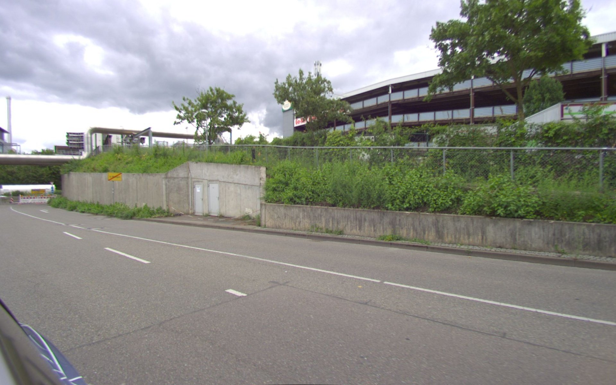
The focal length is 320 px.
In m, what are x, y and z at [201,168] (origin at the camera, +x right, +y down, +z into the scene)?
(-6.06, -1.32, 19.06)

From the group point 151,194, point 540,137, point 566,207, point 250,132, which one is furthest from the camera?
point 250,132

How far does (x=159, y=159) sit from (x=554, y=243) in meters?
23.3

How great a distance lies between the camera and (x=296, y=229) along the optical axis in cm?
1166

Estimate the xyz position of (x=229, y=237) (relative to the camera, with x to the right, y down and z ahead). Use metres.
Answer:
(-2.39, 1.46, 10.41)

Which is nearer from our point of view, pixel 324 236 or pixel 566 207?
pixel 566 207

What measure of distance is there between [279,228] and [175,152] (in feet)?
51.0

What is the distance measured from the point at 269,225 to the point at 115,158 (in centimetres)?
2475

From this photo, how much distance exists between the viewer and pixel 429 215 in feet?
29.3

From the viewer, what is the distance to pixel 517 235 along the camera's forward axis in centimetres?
763

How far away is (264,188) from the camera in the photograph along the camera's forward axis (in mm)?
13908

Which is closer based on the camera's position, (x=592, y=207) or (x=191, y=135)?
(x=592, y=207)

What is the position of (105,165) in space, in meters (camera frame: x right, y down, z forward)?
(-17.33, -2.19, 28.07)

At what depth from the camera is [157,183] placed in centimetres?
2056

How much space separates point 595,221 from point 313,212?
7.48 metres

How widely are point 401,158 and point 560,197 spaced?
6.82m

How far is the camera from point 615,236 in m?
6.59

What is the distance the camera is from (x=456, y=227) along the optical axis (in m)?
8.49

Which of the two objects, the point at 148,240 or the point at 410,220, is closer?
the point at 410,220

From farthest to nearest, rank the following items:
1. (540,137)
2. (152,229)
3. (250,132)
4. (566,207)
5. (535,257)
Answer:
(250,132) > (152,229) > (540,137) > (566,207) > (535,257)

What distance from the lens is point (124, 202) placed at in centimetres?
2397

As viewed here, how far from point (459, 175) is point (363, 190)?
9.88ft

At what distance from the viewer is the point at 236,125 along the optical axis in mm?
30395
